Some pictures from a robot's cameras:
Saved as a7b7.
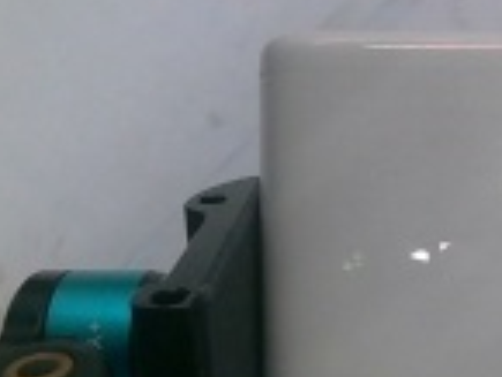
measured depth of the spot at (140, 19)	24.5 centimeters.
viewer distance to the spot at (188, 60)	24.0 centimeters.
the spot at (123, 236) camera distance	23.3 centimeters.
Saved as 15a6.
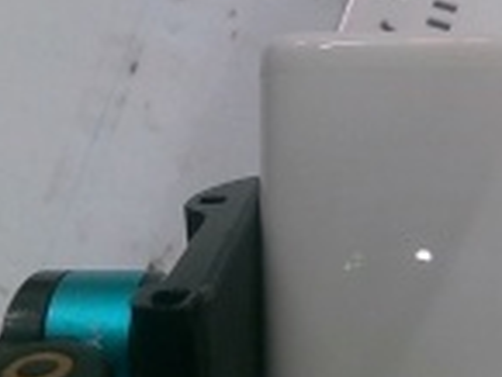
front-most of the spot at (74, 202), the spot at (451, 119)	The spot at (451, 119).
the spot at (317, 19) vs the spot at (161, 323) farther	The spot at (317, 19).
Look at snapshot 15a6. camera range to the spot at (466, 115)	8.4 centimeters.
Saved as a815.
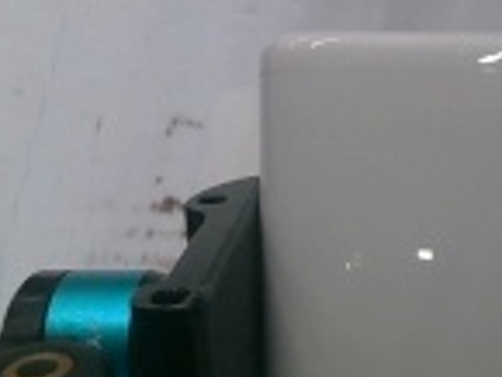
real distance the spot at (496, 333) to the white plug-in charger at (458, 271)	0.8 centimeters.
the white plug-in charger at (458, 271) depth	7.4 centimeters.
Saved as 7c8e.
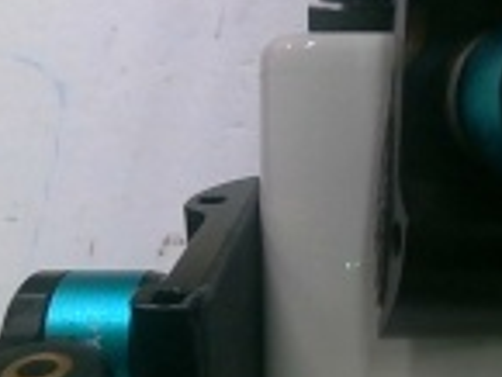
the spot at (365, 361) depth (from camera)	9.1 centimeters.
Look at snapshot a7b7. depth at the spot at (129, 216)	23.4 centimeters.
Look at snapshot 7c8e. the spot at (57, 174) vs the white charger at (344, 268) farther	The spot at (57, 174).
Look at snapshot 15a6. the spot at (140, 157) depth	28.6 centimeters.
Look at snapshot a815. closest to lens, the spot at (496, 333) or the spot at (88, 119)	The spot at (496, 333).
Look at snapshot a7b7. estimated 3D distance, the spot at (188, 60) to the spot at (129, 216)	5.1 centimeters.
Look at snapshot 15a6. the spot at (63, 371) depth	7.3 centimeters.
